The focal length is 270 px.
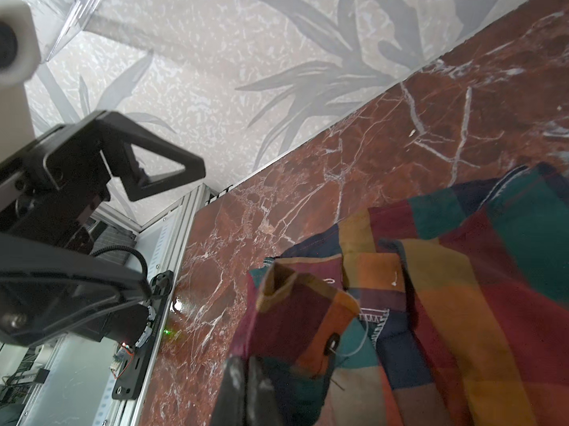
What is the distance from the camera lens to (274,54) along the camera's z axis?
433 millimetres

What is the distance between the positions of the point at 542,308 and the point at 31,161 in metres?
0.293

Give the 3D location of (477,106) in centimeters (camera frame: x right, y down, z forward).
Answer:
(18.2, -9.6, 29.5)

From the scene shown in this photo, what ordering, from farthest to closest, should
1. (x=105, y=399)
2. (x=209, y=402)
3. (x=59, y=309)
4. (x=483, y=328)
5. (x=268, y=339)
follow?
1. (x=105, y=399)
2. (x=209, y=402)
3. (x=483, y=328)
4. (x=59, y=309)
5. (x=268, y=339)

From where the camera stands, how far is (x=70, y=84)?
45.3 centimetres

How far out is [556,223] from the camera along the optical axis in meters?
0.197

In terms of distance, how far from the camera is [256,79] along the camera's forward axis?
18.09 inches

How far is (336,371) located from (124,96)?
540 mm

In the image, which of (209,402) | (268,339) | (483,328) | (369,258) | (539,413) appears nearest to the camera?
(268,339)

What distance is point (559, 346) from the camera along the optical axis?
0.157 metres

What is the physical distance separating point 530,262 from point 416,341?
0.085m

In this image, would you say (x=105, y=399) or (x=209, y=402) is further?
(x=105, y=399)

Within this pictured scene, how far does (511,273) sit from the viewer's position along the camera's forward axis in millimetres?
199

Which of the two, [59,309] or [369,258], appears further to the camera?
[369,258]

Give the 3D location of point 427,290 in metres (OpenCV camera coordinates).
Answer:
(0.092, 0.048, 0.195)

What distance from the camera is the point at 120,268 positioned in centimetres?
10.8

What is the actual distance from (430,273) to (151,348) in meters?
0.403

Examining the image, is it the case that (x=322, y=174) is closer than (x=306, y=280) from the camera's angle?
No

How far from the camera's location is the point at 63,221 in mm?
152

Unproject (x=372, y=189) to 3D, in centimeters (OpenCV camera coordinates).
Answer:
(9.4, -2.4, 31.6)

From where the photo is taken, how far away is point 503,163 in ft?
0.829

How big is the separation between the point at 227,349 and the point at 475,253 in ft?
0.850

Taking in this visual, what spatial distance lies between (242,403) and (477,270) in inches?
7.06
